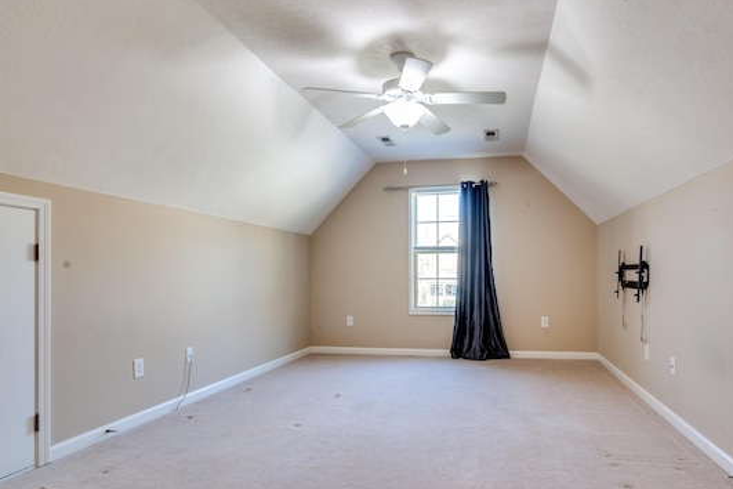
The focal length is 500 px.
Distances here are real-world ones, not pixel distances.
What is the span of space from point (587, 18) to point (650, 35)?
0.35 meters

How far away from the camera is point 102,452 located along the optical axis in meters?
2.86

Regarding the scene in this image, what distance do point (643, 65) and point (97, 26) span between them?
258cm

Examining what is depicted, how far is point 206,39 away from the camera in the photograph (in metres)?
2.80

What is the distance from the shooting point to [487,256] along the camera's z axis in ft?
19.4

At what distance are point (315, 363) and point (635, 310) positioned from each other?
3.30m

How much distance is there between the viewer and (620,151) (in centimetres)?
356

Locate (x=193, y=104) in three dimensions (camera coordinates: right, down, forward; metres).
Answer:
(-1.07, -0.87, 3.10)

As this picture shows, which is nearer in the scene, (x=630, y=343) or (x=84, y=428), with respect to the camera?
(x=84, y=428)

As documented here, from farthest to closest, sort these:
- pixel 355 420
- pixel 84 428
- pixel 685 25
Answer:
pixel 355 420 → pixel 84 428 → pixel 685 25

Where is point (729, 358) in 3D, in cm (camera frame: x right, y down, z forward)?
(190, 60, 260)

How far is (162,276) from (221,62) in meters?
1.63

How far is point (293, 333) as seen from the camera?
5957 mm

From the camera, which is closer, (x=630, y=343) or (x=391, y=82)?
(x=391, y=82)

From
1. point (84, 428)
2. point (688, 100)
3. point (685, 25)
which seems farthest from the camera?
point (84, 428)

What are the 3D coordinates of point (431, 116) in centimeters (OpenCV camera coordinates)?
(45, -89, 352)

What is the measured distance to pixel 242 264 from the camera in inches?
191

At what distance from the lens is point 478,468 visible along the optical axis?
2.64 metres

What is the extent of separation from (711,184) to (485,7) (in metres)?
1.63

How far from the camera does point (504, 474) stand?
2560 mm

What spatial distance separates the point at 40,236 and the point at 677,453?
12.4 feet

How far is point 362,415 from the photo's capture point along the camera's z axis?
364 centimetres
